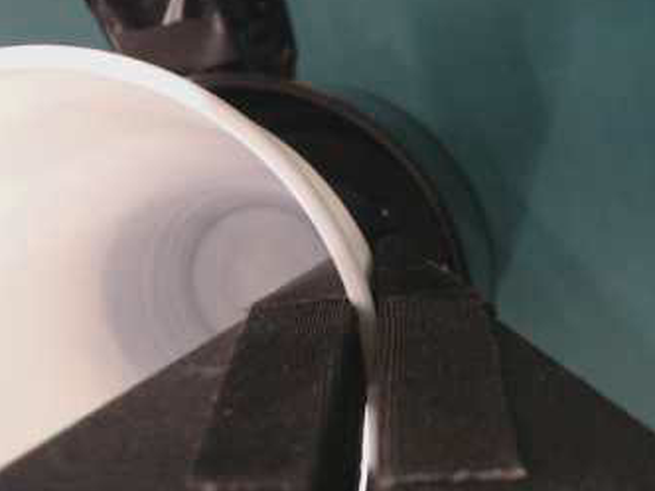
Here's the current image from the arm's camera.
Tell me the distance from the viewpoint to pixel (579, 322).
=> Somewhere near 257 millimetres.
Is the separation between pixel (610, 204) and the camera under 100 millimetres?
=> no
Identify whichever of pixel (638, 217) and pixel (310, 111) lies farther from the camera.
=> Looks like pixel (638, 217).
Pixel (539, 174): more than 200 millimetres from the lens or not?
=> yes
